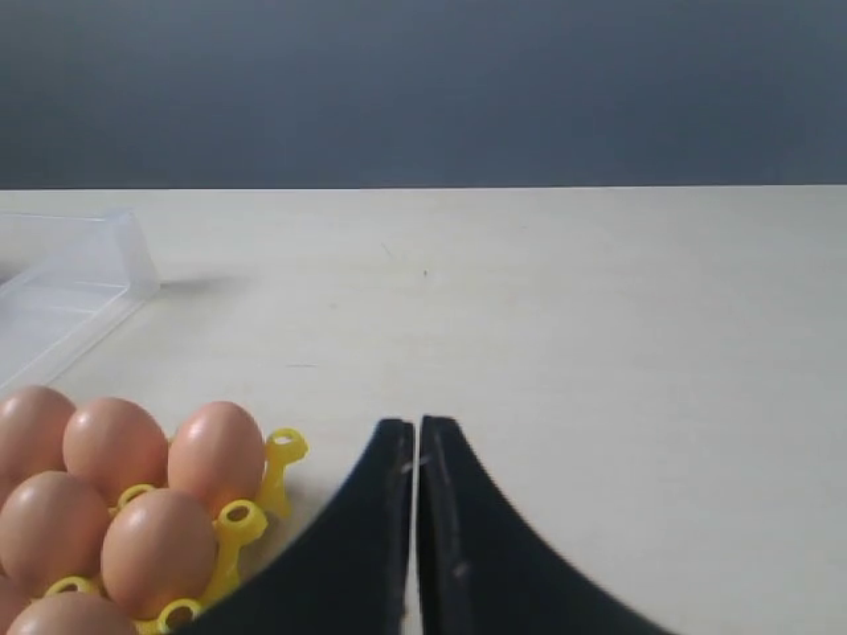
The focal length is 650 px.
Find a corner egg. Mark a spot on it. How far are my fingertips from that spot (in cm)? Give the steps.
Where the fingertips would meet: pixel (419, 463), depth ~ 12.0 cm
Corner egg: pixel (216, 459), depth ~ 28.7 cm
Ahead = object depth - fingertip depth = 28.7 - 12.0 = 16.7 cm
Right of the fingertips ~ -9.0 cm
Down from the fingertips ~ 4.2 cm
Straight-line distance = sqrt(ahead**2 + right**2 + down**2) = sqrt(16.7**2 + (-9.0)**2 + 4.2**2) = 19.4 cm
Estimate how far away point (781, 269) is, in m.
0.48
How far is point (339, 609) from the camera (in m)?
0.06
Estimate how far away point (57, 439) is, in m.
0.31
